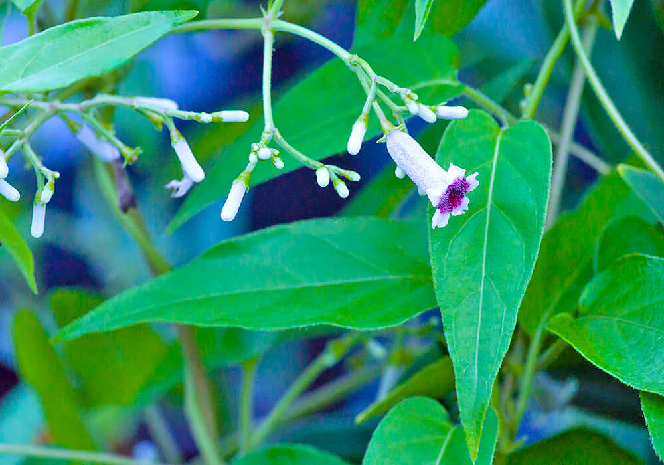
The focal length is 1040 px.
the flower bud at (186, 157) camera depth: 12.8cm
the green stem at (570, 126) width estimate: 0.2cm
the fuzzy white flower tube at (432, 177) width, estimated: 0.5cm
